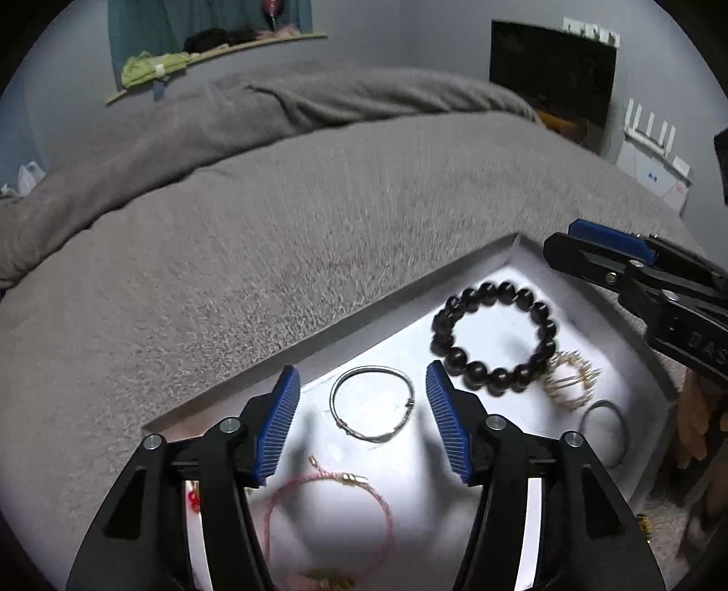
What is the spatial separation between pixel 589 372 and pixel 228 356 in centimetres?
25.4

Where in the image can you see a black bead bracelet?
[494,337]

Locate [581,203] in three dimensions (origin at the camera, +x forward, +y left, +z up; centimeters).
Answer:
(28.4, -30.0, 13.3)

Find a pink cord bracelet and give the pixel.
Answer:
[330,514]

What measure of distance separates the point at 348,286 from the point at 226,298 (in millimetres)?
102

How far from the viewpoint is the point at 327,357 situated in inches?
6.21

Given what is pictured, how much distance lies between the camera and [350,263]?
0.23 metres

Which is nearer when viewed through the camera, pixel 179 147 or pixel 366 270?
pixel 366 270

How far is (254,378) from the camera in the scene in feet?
0.45

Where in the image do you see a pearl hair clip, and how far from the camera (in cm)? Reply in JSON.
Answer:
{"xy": [571, 382], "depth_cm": 14.2}

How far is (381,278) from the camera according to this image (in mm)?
215

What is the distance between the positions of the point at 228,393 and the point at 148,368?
0.343ft

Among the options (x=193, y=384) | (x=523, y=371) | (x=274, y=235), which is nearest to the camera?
(x=523, y=371)

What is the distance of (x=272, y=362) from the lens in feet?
0.45

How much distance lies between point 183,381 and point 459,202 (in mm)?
309

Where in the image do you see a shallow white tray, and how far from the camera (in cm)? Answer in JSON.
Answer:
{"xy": [510, 248], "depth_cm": 19.7}

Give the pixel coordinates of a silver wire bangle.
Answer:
(371, 403)

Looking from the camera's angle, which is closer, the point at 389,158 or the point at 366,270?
the point at 366,270

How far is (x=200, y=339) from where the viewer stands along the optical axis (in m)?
0.19

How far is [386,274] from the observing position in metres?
0.22

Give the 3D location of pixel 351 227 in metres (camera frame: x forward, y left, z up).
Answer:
(0.259, 0.012, 0.069)

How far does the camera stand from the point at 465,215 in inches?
10.38

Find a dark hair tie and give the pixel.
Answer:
(603,425)
